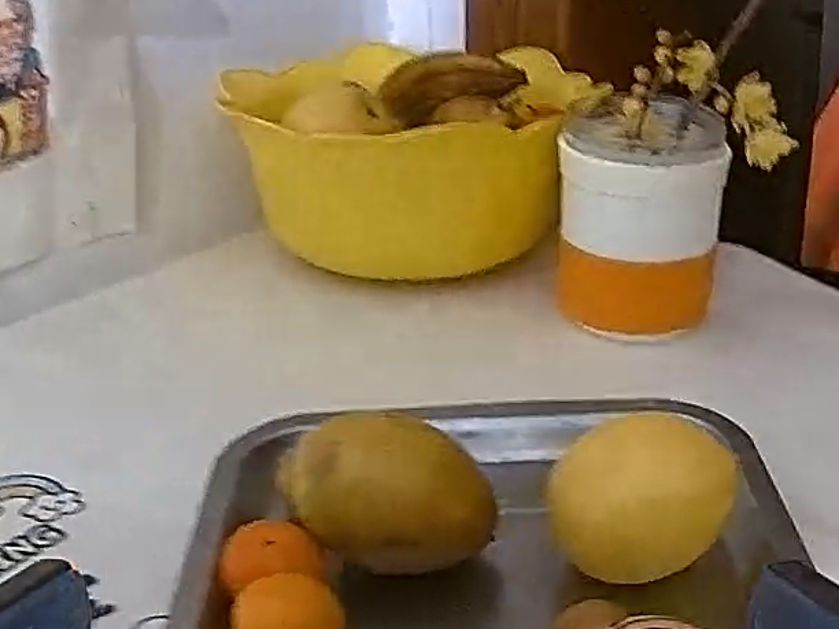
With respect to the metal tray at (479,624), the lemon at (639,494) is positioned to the right in the frame.
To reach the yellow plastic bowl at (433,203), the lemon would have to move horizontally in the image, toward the left.
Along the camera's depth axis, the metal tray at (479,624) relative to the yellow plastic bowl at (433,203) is closer.
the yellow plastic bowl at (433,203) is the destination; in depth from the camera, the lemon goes farther
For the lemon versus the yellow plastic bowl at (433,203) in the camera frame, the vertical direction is down.
